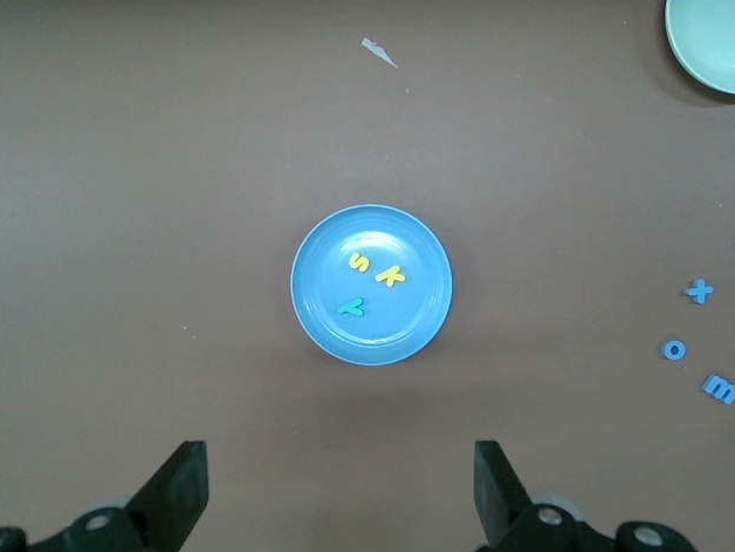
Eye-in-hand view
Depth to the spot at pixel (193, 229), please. 589 mm
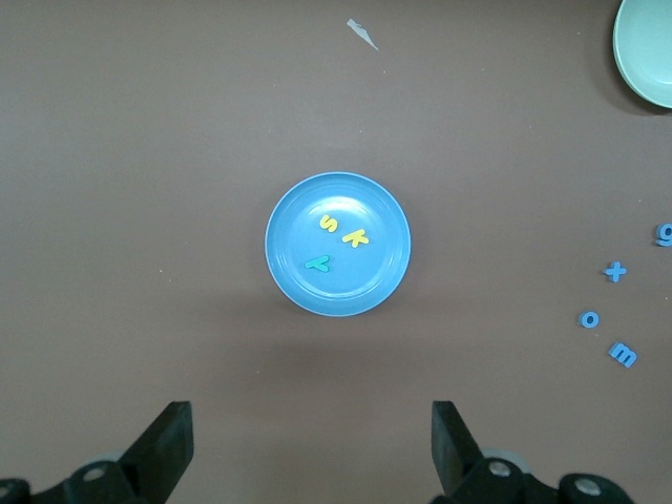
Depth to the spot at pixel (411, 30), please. 546 mm
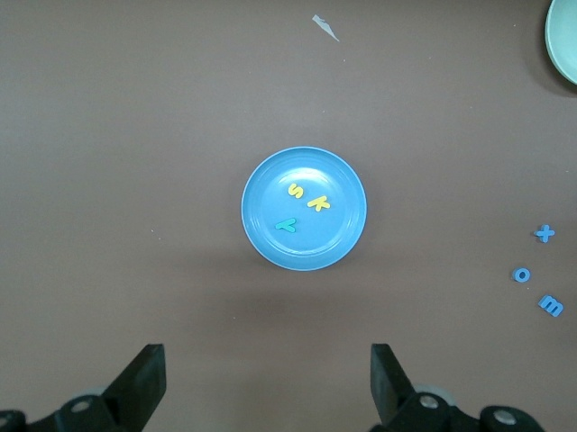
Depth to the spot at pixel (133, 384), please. 120 mm
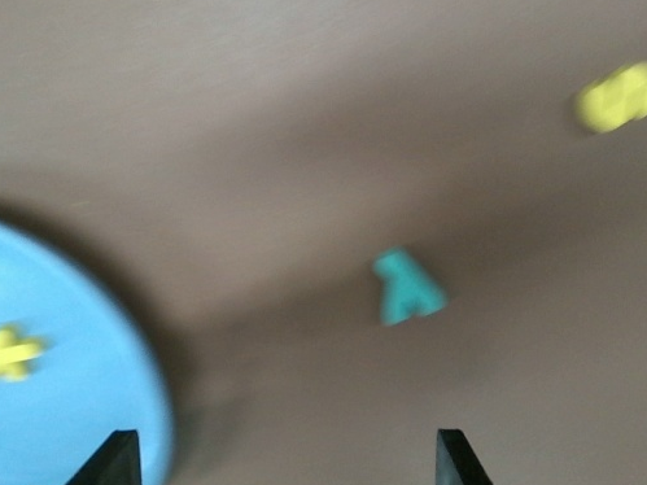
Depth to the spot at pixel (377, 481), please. 264 mm
